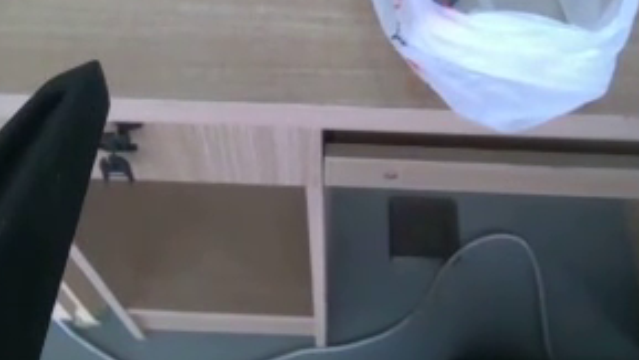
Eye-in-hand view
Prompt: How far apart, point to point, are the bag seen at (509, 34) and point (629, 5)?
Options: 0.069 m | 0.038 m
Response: 0.069 m

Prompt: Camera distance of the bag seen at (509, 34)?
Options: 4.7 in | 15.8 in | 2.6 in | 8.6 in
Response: 15.8 in

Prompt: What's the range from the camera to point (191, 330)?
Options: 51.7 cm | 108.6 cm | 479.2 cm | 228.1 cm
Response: 108.6 cm

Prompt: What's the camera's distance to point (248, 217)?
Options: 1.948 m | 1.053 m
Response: 1.053 m

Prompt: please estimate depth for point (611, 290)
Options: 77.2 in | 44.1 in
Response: 44.1 in

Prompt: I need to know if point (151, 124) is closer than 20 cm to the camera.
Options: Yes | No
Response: No

